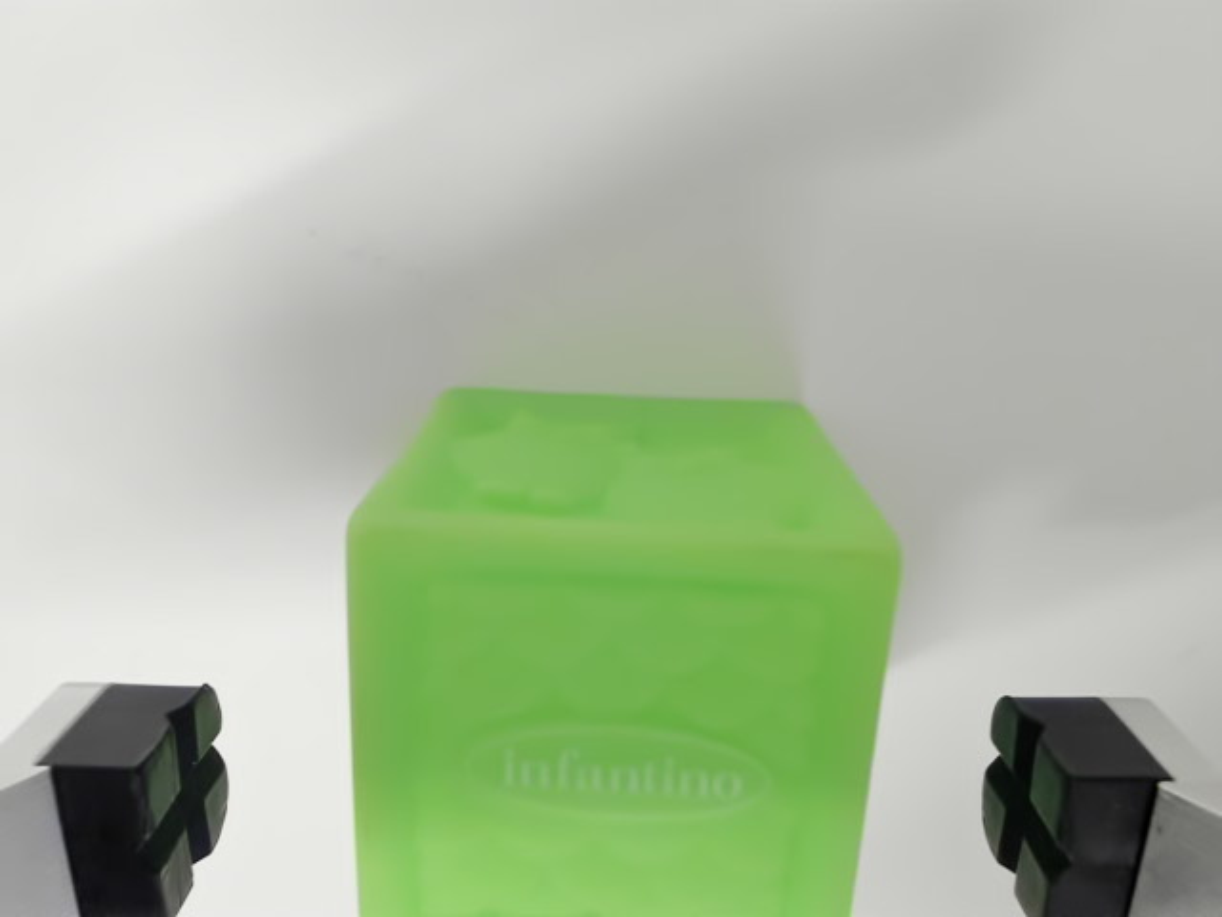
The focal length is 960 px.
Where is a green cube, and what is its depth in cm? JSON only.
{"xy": [621, 602], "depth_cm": 9.4}
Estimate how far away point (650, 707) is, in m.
0.097
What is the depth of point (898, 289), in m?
0.135
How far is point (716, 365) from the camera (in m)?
0.139
